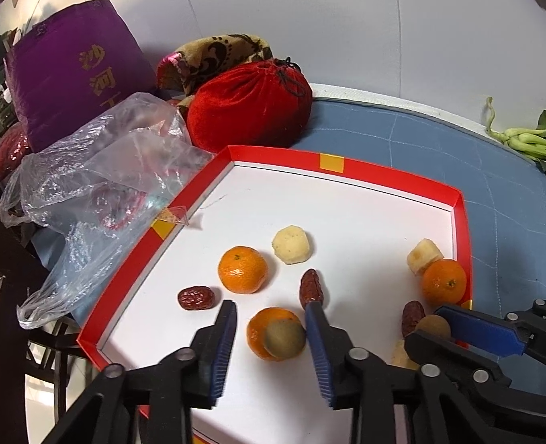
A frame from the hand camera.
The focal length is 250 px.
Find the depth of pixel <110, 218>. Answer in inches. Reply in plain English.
Pixel <110, 218> lies at roughly 9.5 in from the camera.
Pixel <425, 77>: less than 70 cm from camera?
Yes
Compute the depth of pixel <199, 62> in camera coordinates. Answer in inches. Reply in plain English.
Seen from the camera, pixel <199, 62> lies at a depth of 11.9 in.
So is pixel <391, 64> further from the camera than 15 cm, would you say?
Yes
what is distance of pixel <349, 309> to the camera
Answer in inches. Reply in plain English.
Pixel <349, 309> is at a depth of 6.4 in.
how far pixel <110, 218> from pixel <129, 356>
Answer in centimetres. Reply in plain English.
The distance from pixel <110, 218> to pixel <129, 356> is 15.8 cm.
